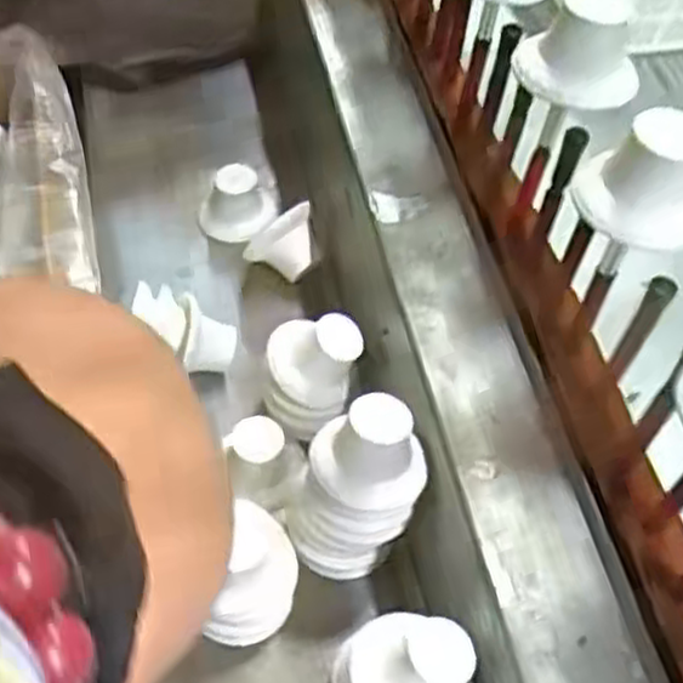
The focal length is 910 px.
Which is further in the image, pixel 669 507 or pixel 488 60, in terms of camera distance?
pixel 488 60

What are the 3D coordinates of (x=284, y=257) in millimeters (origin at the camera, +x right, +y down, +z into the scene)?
(-64, -93, 1022)

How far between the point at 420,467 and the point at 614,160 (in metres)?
0.273

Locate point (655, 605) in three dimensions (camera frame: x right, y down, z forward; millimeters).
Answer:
(223, 189, 661)

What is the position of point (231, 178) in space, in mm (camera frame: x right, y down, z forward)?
(-127, -186, 1048)

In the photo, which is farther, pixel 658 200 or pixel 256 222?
pixel 256 222

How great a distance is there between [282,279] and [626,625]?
1.781 feet

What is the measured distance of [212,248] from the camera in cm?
106.8

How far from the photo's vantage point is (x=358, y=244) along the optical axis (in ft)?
3.189

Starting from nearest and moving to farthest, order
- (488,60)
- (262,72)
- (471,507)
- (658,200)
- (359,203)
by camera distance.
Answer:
(658,200)
(471,507)
(488,60)
(359,203)
(262,72)

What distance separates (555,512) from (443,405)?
117 mm

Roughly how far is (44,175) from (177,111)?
27.6 cm

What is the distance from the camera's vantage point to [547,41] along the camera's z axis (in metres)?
0.691

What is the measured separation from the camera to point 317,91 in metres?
0.969

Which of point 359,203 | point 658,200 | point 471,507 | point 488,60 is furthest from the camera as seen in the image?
point 359,203

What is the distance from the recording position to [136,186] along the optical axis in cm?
121.0

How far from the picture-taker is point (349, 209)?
0.987 metres

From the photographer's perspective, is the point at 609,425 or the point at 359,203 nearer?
the point at 609,425

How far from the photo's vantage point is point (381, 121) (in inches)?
36.09

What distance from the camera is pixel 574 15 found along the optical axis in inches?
25.91

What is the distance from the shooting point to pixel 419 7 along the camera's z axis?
3.375ft

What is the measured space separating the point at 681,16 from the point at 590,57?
1.243 ft

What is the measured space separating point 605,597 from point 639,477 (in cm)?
9.1
